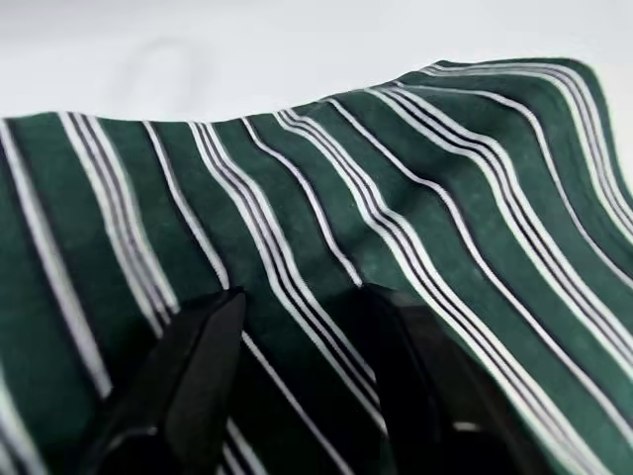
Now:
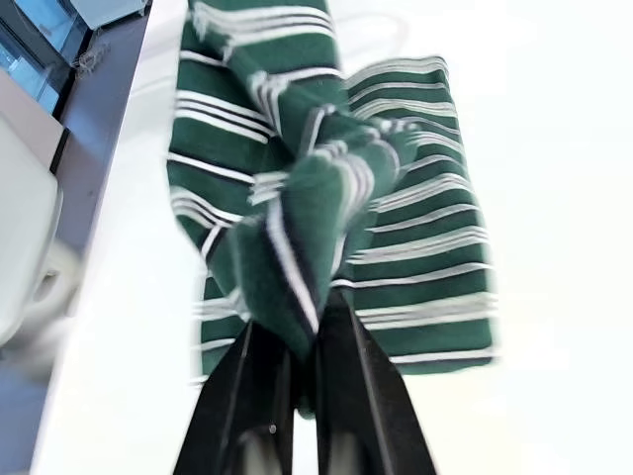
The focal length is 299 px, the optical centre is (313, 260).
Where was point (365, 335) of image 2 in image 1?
on the gripper
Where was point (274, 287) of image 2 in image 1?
moved
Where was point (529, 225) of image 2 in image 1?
out of view
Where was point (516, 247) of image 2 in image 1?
out of view
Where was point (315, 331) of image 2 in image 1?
moved
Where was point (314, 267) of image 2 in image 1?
moved
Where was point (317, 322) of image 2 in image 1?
moved
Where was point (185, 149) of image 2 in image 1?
moved
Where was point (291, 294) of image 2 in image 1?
moved
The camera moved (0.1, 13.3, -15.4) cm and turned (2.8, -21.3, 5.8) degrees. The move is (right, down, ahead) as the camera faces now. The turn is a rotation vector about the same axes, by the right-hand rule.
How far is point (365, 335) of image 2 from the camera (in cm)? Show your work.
Match in image 1: it moves with the camera, so can't triangulate
Depth ~ 6.7 cm
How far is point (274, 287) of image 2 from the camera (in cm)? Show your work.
Match in image 1: it moved, so can't triangulate
Depth ~ 6.5 cm
